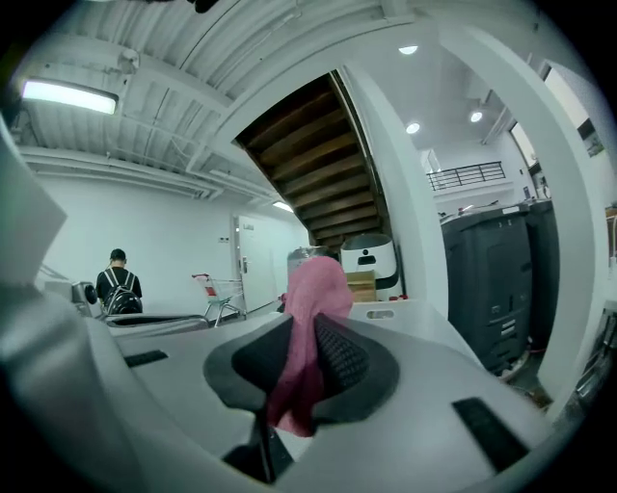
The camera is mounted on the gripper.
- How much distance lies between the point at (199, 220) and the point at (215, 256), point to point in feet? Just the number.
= 2.2
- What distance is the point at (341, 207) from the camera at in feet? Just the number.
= 6.8
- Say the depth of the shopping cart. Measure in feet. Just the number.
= 6.4
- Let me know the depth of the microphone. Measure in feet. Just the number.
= microphone not found
